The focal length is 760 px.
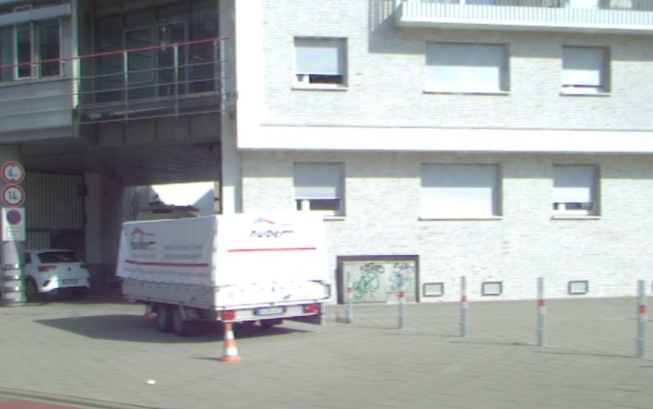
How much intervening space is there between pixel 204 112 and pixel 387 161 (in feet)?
16.3

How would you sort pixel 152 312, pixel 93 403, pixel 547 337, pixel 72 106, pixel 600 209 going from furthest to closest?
pixel 600 209
pixel 72 106
pixel 152 312
pixel 547 337
pixel 93 403

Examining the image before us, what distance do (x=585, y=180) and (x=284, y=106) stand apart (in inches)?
337

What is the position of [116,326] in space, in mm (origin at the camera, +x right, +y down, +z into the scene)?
(-4212, 2356, 14950)

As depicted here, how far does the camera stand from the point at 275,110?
19103 mm

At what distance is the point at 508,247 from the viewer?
66.9ft

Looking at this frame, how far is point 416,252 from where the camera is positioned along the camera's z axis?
2003 centimetres

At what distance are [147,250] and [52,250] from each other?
9078mm

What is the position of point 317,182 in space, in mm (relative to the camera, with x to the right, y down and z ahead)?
(-260, -542, 19873)

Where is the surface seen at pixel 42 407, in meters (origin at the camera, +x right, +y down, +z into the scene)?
(-3.03, 2.08, 7.87)

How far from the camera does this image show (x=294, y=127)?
62.6 ft

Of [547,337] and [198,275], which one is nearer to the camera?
[547,337]

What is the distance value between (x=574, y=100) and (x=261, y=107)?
326 inches

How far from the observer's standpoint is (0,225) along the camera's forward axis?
2560cm

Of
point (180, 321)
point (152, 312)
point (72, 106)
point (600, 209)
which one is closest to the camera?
point (180, 321)

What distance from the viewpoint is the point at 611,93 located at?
20.7 meters

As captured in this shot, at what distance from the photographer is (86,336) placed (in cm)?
1348

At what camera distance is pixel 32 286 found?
22.0 m

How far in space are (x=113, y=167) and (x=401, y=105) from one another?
11837 millimetres

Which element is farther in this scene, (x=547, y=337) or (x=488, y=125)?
(x=488, y=125)

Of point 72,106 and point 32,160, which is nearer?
point 72,106

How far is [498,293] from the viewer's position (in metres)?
20.3

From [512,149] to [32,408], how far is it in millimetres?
14937
